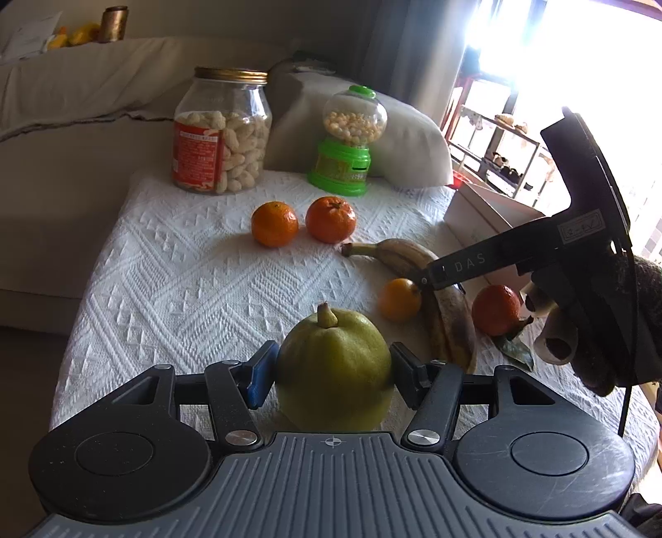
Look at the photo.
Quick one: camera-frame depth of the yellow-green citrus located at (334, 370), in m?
0.108

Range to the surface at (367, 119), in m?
0.371

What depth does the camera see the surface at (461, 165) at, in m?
2.795

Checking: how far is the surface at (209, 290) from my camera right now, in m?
0.215

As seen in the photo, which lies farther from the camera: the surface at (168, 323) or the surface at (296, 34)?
surface at (296, 34)

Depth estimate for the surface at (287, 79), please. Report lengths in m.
0.560

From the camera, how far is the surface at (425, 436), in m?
0.061

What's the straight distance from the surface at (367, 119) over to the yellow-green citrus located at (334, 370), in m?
0.357

